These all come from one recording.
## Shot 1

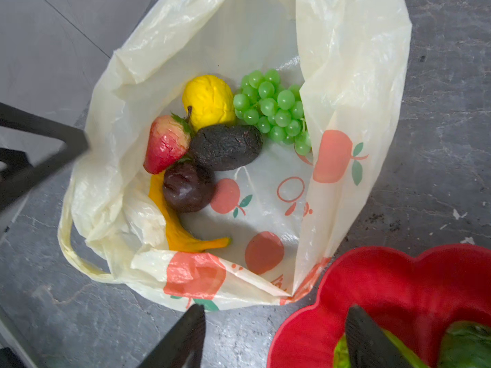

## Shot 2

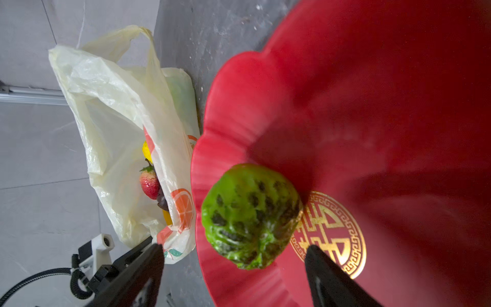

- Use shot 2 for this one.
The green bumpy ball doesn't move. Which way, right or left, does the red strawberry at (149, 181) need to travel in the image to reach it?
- right
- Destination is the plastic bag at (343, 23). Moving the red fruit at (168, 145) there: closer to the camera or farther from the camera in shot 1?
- closer
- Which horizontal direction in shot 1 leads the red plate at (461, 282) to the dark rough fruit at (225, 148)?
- left
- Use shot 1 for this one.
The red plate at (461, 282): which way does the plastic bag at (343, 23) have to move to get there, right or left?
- right
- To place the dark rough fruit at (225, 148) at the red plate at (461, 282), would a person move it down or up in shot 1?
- down
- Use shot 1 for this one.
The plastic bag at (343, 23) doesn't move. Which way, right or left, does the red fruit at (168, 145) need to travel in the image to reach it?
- right
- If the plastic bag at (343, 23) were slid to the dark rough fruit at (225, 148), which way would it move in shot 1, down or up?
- down
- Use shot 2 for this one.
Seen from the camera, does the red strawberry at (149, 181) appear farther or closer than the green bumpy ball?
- farther
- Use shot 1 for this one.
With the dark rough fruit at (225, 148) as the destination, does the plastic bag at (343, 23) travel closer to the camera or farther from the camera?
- farther
